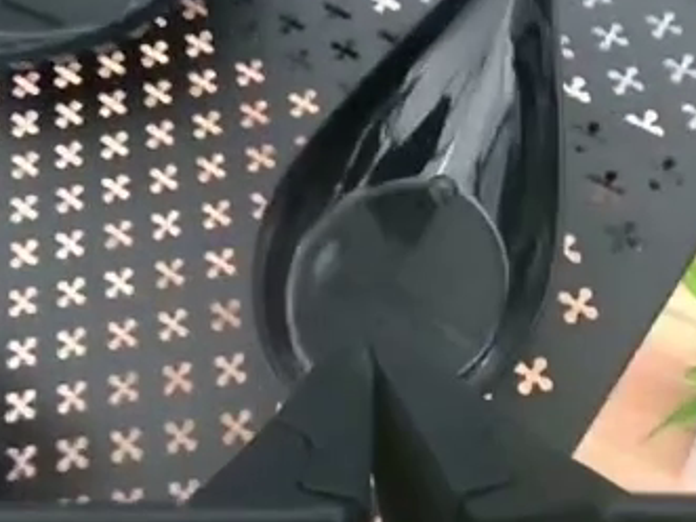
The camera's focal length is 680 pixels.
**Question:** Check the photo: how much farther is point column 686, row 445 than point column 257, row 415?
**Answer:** 4.5 inches

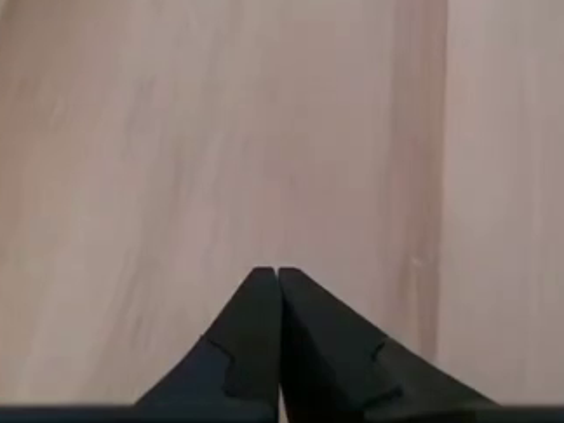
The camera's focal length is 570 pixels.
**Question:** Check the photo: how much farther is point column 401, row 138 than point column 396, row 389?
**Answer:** 3.4 inches

